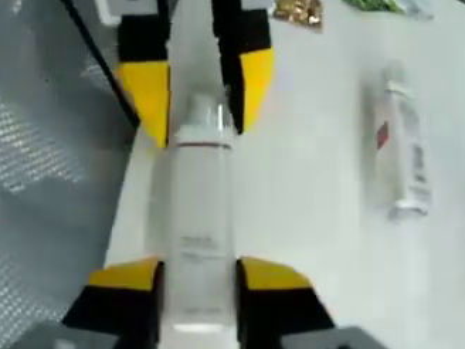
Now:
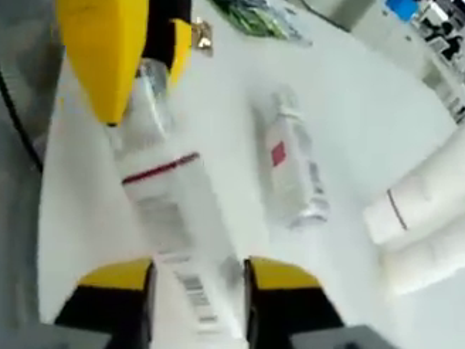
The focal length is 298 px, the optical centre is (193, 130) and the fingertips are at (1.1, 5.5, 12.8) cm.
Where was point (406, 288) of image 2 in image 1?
out of view
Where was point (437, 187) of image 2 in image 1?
out of view
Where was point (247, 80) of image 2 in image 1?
[358, 55]
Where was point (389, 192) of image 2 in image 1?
out of view
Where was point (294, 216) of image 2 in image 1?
[391, 205]
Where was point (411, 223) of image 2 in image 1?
out of view
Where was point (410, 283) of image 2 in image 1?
out of view
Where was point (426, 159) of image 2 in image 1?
out of view
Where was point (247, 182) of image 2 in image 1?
[348, 164]
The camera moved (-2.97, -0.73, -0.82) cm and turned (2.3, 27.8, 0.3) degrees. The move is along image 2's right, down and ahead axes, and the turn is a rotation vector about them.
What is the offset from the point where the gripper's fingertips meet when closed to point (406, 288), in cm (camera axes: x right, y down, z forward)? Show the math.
Match in image 1: out of view, so can't triangulate
Estimated depth ≈ 17.3 cm
Right of the camera ≈ 17.6 cm
Down from the camera ≈ 13.1 cm
Offset = (right, down, depth) - fingertips = (17.6, 13.1, 17.3) - (1.1, 5.5, 12.8) = (16.5, 7.6, 4.5) cm
Would the fingertips close on that exact spot? no
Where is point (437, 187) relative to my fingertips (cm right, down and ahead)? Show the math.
Match in image 1: out of view, so can't triangulate
Estimated depth ≈ 16.3 cm
Right of the camera ≈ 18.1 cm
Down from the camera ≈ 4.3 cm
Offset = (right, down, depth) - fingertips = (18.1, 4.3, 16.3) - (1.1, 5.5, 12.8) = (17.0, -1.2, 3.5) cm
Would the fingertips close on that exact spot? no
